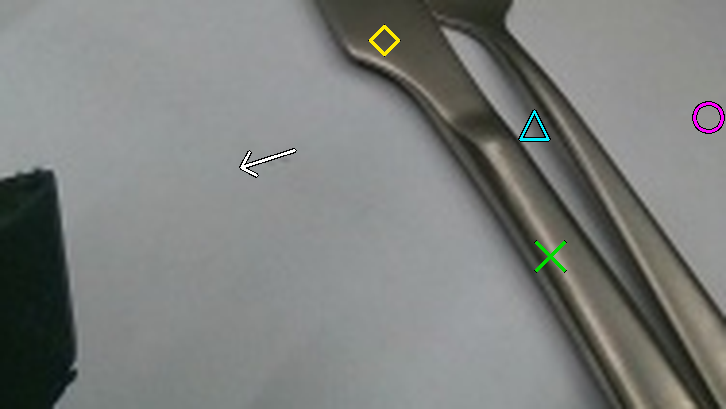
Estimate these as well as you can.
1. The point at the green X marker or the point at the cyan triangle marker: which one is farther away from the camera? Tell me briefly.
Probably the point at the cyan triangle marker.
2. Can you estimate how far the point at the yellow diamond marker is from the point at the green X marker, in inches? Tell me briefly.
2.3 inches or so.
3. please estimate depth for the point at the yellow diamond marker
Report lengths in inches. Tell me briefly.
Roughly 6.8 inches.
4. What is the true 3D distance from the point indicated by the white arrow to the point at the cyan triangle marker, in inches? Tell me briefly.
Looks like 2.3 inches.
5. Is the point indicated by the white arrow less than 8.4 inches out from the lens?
yes
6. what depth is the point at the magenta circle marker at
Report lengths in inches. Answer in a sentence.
I'd estimate 6.8 inches.
